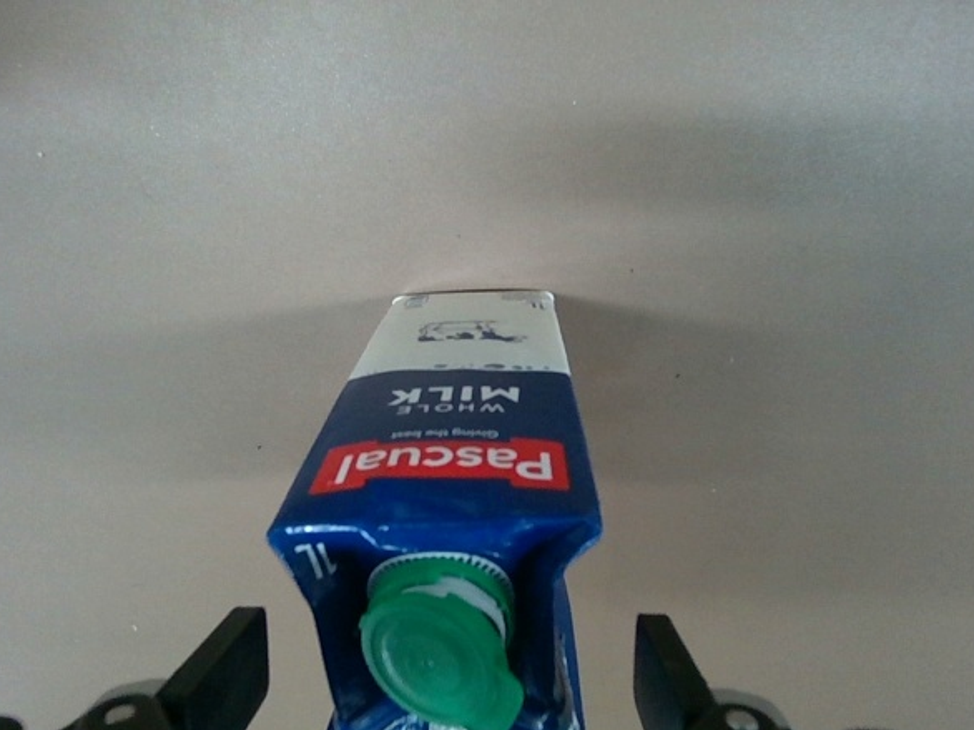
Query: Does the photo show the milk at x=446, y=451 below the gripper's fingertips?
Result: No
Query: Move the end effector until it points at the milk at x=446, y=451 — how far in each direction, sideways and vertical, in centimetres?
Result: Left by 0 cm, then up by 5 cm
